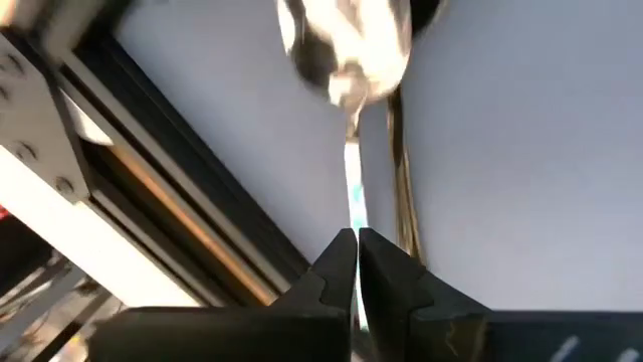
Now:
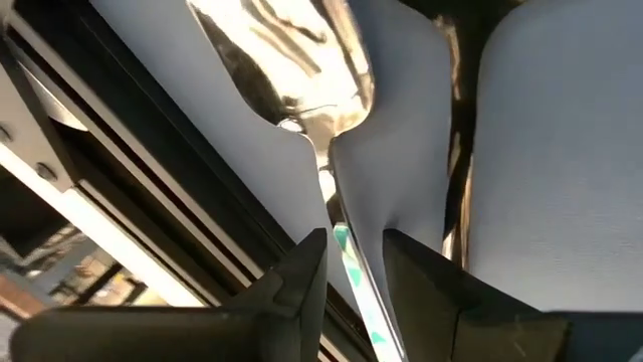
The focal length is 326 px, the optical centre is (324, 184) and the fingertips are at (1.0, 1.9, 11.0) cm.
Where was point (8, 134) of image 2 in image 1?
[34, 154]
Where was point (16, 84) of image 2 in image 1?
[57, 107]
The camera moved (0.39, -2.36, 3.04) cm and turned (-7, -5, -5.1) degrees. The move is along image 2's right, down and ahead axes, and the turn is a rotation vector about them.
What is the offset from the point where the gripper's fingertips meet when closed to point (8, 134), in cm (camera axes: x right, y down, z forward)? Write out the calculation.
In image 1: (34, 154)
Lens distortion: small
Without the rotation = (34, 154) rotated by (7, 5, 5.1) degrees = (81, 93)
Disparity in x = 81 - 8 = 73 px
Pixels from centre = 81 - 324 = -243 px
Depth = (focal length * move right - pixels from centre * move ahead) / disparity = (326 * 0.39 - (-243) * 3.04) / 73 = (127.14 - (-738.72)) / 73 = 865.86 / 73 = 11.9 cm
Right of the camera ~ -11.7 cm
Down from the camera ~ -1.8 cm
Offset = (right, down, depth) - fingertips = (-11.7, -1.8, 11.9) - (1.0, 1.9, 11.0) = (-12.7, -3.7, 0.9) cm
Would closing now pinch that exact spot? no
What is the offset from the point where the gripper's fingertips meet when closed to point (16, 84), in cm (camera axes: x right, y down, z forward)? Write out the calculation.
In image 1: (57, 107)
Lens distortion: small
Without the rotation = (57, 107) rotated by (7, 5, 5.1) degrees = (101, 48)
Disparity in x = 101 - 16 = 85 px
Pixels from centre = 101 - 324 = -223 px
Depth = (focal length * move right - pixels from centre * move ahead) / disparity = (326 * 0.39 - (-223) * 3.04) / 85 = (127.14 - (-677.92)) / 85 = 805.06 / 85 = 9.5 cm
Right of the camera = (x - centre x) * depth / focal length = (16 - 324) * 9.5 / 326 = -9.0 cm
Down from the camera = (y - centre y) * depth / focal length = (84 - 184) * 9.5 / 326 = -2.9 cm
Offset = (right, down, depth) - fingertips = (-9.0, -2.9, 9.5) - (1.0, 1.9, 11.0) = (-10.0, -4.8, -1.5) cm
Would closing now pinch that exact spot? no
